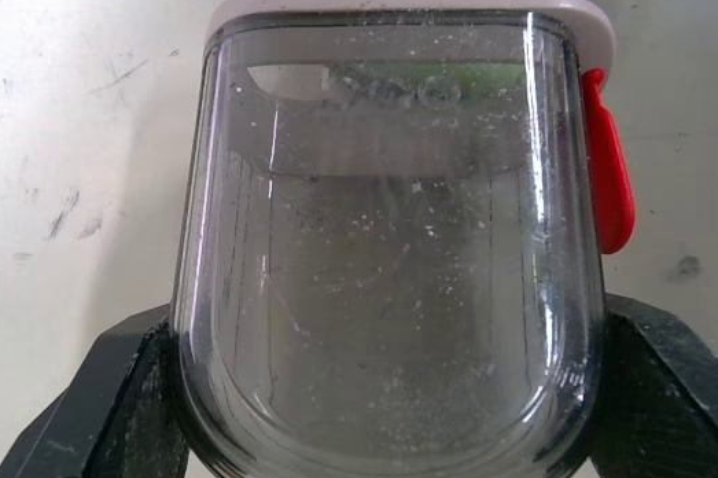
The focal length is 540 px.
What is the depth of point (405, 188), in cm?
8.4
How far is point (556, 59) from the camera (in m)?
0.088
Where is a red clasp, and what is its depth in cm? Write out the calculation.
Position in the image: (607, 172)
Opposite edges: (597, 68), (619, 250)
Size in the image = sqrt((619 - 597)^2 + (250 - 68)^2) = 183 px
Physical size: about 3.3 cm
Distance = focal length * physical size / size in the image = 540 * 3.3 / 183 = 9.7 cm
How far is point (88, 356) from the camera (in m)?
0.072
